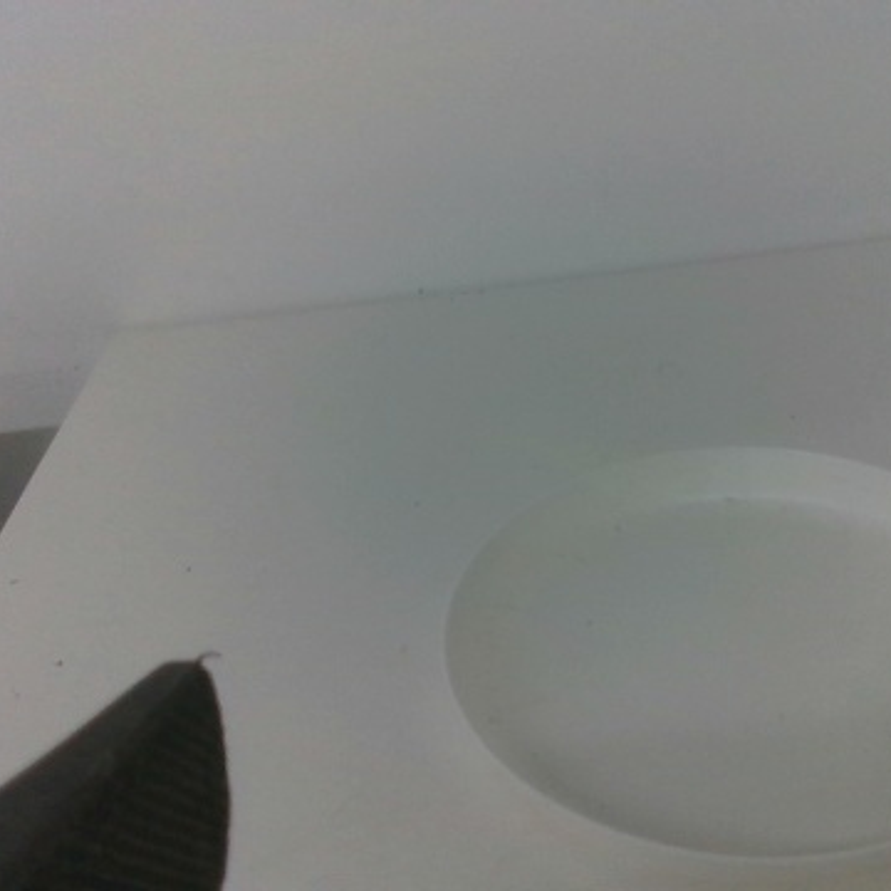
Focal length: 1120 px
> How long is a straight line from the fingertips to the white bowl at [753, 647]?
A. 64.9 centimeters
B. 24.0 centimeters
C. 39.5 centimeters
B.
